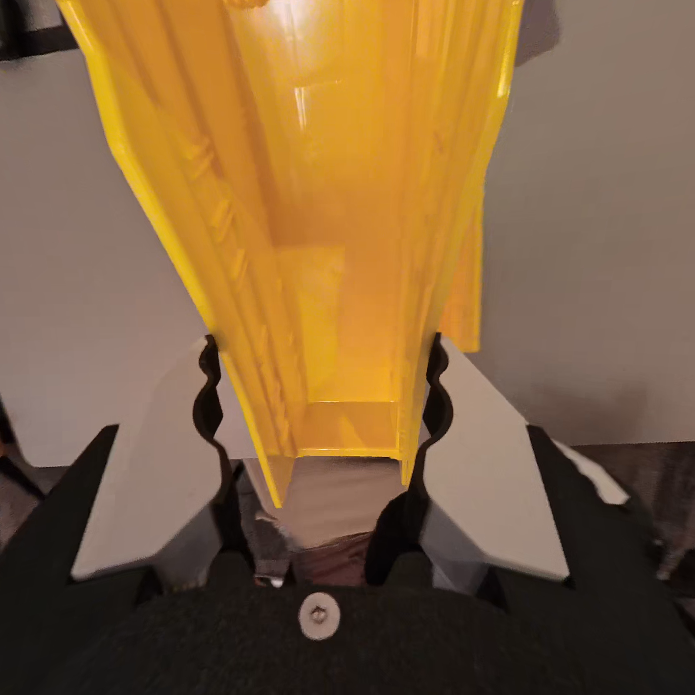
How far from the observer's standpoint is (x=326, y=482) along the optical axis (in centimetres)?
61.8

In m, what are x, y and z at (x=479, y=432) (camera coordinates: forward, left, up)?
(0.088, -0.032, -0.022)

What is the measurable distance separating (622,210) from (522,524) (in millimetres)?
558

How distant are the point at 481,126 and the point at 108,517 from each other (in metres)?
0.130

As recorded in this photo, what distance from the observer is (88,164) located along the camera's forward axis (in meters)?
0.464

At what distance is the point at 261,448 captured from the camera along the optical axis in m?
0.200

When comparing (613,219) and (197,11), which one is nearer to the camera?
(197,11)

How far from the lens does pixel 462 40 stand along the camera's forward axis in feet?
0.388

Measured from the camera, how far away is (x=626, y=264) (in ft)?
1.631

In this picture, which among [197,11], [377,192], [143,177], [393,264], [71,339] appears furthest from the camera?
[71,339]

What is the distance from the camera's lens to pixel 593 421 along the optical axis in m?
0.548

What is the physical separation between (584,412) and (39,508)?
63.9cm

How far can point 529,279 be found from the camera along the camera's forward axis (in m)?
0.502

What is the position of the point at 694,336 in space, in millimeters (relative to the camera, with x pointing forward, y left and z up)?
(518, -474, 11)

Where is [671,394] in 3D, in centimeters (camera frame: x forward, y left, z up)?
(53.7, -46.6, -7.2)

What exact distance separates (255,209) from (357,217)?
6.3 centimetres

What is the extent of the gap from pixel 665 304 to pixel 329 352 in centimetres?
49.6

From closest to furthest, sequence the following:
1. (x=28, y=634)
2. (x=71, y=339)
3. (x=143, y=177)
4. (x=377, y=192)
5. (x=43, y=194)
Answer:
(x=28, y=634) → (x=143, y=177) → (x=377, y=192) → (x=43, y=194) → (x=71, y=339)

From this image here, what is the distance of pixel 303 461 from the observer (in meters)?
0.611

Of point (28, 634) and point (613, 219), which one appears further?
point (613, 219)

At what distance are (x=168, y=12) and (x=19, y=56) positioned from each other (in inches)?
20.37

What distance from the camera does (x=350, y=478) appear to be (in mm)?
612

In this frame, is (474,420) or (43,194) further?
(43,194)
